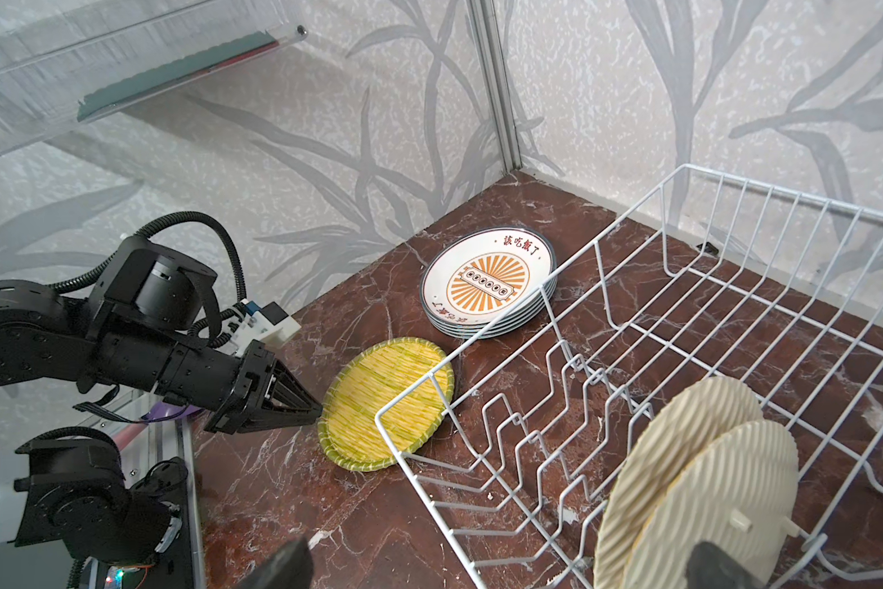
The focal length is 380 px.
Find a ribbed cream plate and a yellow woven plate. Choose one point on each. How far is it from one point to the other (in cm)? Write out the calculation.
Ribbed cream plate: at (716, 404), depth ≈ 22.6 cm
Yellow woven plate: at (385, 369), depth ≈ 51.7 cm
Gap in the image plane ≈ 28.1 cm
Depth gap = 51.7 - 22.6 = 29.1 cm
Distance = sqrt(gap in the image plane^2 + depth gap^2) = sqrt(28.1^2 + 29.1^2) = 40.5 cm
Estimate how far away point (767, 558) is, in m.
0.23
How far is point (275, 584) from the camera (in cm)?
8.0
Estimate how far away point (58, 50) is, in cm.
42.1
